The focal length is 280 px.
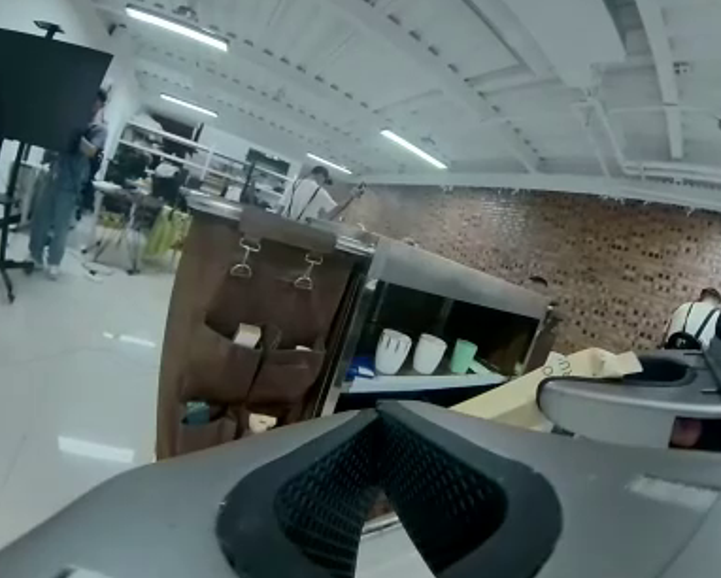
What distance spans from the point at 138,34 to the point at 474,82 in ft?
14.55

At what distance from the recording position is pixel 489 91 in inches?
86.05

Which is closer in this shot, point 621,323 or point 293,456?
point 293,456

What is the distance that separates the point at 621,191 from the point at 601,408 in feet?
11.80

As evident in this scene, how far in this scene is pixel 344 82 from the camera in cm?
292.7

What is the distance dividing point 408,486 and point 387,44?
2694mm

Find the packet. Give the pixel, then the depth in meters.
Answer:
(603,363), 0.135 meters

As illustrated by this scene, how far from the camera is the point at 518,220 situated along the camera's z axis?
10.623 feet

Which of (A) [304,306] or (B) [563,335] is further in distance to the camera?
(B) [563,335]

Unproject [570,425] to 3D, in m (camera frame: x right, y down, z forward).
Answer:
(0.108, 0.074, 0.123)

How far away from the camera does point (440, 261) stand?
55.7cm

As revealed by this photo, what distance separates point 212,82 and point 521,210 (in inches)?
189.13

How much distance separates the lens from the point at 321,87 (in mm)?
3121

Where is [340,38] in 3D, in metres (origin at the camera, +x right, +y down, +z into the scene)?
(-0.201, -2.365, 2.100)

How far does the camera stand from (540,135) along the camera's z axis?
8.256 ft

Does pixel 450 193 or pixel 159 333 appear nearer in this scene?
pixel 159 333

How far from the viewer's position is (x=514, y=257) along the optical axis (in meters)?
3.21

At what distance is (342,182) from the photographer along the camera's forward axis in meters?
4.71
